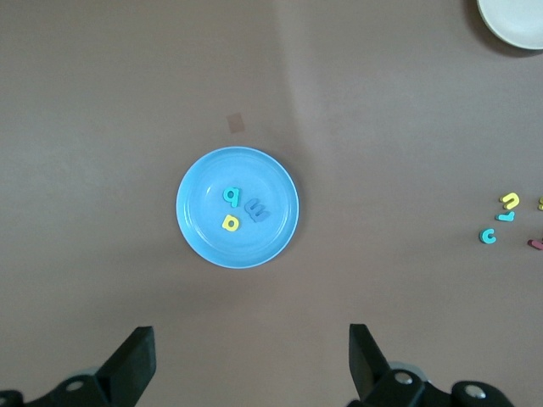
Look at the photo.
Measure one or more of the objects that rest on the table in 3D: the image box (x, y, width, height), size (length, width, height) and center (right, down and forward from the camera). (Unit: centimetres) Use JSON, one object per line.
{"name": "blue plate", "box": [176, 147, 123, 122], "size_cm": [19.3, 19.3, 2.0], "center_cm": [-5.5, 0.8, 54.3]}

